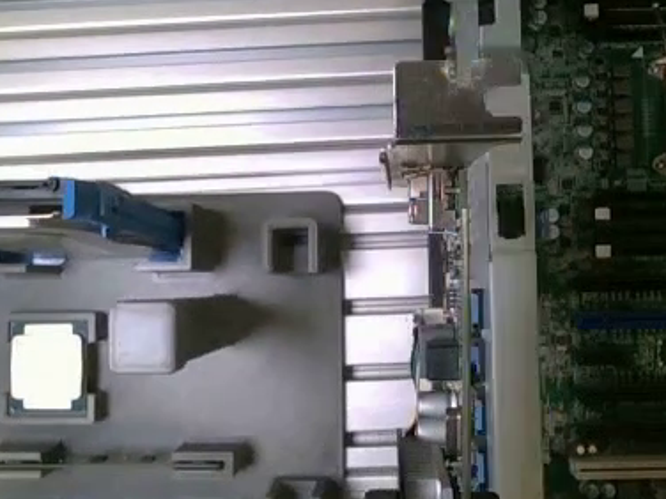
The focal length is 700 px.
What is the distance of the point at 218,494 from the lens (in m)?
0.417

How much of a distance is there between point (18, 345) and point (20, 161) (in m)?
0.117

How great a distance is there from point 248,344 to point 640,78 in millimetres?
278

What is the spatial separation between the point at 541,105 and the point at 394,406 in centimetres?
19.8

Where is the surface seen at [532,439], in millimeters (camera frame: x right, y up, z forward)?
(70, -67, 241)

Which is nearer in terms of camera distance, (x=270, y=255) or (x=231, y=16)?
(x=270, y=255)

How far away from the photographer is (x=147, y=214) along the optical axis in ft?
1.131

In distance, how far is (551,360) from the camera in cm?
38.9

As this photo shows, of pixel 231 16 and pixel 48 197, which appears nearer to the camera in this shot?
pixel 48 197

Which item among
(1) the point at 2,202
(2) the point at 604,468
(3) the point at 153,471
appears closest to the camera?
(1) the point at 2,202

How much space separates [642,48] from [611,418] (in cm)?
21.4

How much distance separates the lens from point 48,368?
416mm

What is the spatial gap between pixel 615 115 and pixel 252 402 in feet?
0.886

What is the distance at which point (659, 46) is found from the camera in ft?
1.281

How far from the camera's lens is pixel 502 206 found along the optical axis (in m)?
0.248

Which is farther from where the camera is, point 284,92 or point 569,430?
point 284,92

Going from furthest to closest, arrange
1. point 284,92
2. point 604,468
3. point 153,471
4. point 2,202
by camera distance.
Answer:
point 284,92 → point 153,471 → point 604,468 → point 2,202

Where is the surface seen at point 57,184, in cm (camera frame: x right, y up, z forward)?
(-10.8, 2.6, 28.1)

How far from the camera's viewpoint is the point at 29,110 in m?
0.450

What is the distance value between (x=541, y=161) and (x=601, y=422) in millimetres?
152

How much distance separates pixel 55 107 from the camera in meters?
0.449

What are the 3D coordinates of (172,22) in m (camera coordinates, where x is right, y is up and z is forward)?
(-0.101, 0.144, 0.445)

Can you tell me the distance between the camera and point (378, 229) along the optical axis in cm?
42.6
